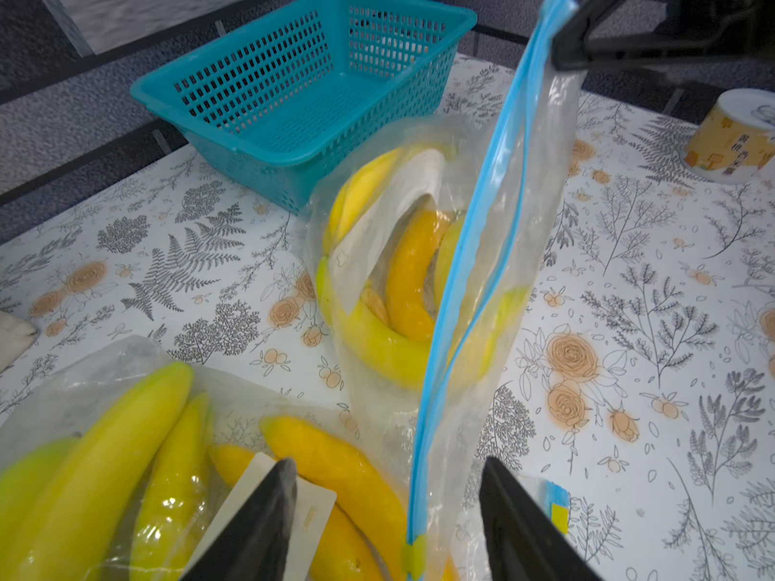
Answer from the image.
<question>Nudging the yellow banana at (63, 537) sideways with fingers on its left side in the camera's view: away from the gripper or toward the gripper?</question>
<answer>toward the gripper</answer>
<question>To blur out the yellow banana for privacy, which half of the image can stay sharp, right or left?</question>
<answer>right</answer>
